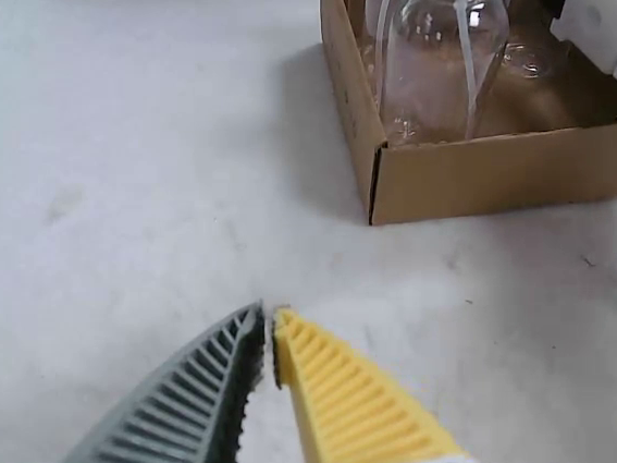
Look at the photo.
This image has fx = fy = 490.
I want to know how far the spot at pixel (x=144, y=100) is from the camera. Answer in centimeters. 29.8 centimeters.
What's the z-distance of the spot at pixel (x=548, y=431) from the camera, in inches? 6.8 inches.
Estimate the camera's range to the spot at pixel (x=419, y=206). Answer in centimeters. 22.7 centimeters.
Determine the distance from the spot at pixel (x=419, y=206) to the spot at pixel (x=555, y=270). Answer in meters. 0.064 meters.
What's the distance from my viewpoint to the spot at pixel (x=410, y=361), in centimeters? 18.9 centimeters.
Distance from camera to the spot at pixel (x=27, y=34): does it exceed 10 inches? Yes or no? Yes.
